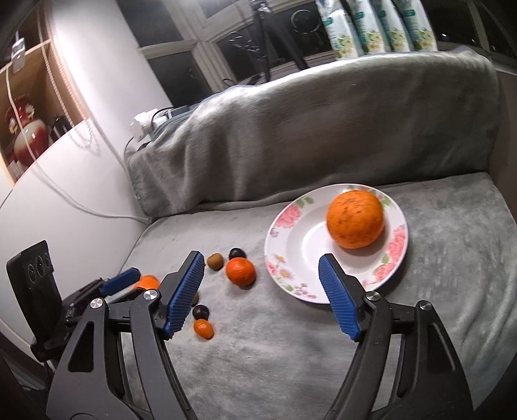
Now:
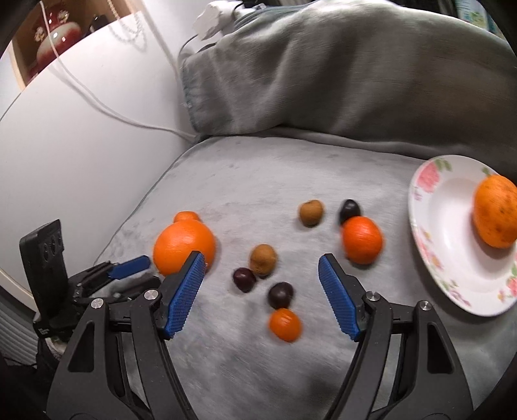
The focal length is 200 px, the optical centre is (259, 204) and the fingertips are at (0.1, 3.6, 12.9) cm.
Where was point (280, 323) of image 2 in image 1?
[198, 327]
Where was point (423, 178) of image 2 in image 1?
[283, 218]
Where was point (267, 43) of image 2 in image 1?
[173, 150]
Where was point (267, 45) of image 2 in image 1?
[173, 152]
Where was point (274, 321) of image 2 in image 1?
[196, 326]
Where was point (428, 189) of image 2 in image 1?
[288, 225]
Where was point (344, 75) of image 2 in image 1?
[226, 159]
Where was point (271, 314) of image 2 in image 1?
[194, 323]
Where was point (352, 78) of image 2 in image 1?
[231, 160]
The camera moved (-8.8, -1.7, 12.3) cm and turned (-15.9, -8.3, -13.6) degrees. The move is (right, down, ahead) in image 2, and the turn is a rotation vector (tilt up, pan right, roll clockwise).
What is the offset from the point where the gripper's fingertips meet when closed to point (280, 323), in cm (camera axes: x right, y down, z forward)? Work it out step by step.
Same point in image 1: (198, 327)
Lens distortion: too large to triangulate
Depth ≈ 13.1 cm
Right of the camera ≈ 1.6 cm
Down from the camera ≈ 9.1 cm
From the fingertips = (right, down, depth) - fingertips = (1.6, 9.1, 13.1) - (0.1, 3.6, 12.9) = (1.5, 5.5, 0.2) cm
Between the fingers? no
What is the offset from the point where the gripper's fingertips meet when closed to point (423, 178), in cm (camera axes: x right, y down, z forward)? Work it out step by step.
Same point in image 1: (283, 218)
Lens distortion: too large to triangulate
Depth ≈ 14.9 cm
Right of the camera ≈ 16.5 cm
Down from the camera ≈ -2.6 cm
From the fingertips = (right, down, depth) - fingertips = (16.5, -2.6, 14.9) - (0.1, 3.6, 12.9) = (16.4, -6.2, 2.0) cm
Between the fingers? no
